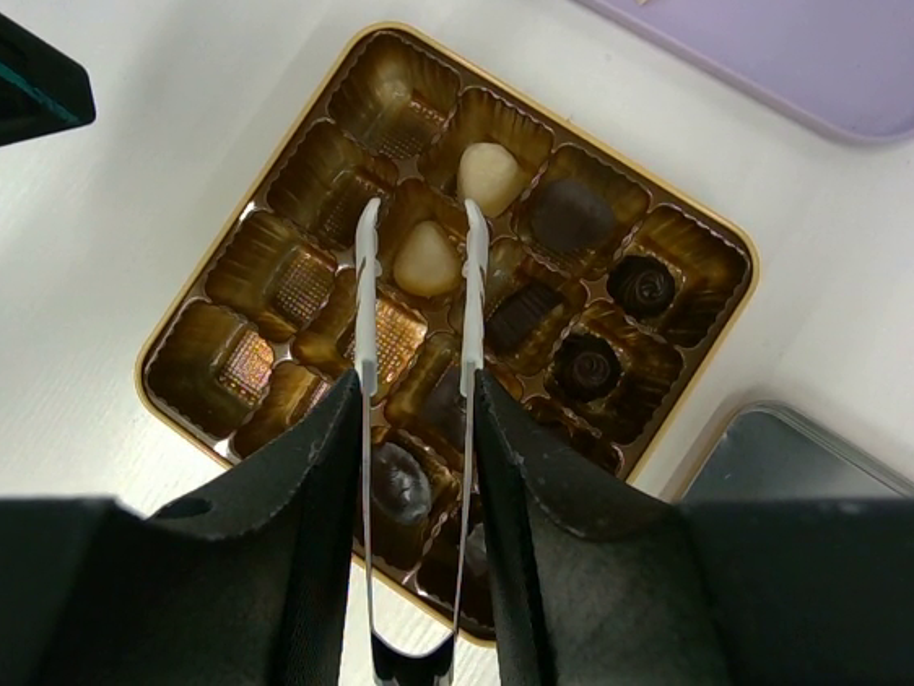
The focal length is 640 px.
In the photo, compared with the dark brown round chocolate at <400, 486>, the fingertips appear higher.
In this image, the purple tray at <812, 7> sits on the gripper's right.
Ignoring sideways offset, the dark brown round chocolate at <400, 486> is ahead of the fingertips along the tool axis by 2.4 cm.
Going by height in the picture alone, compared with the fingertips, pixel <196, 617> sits lower.
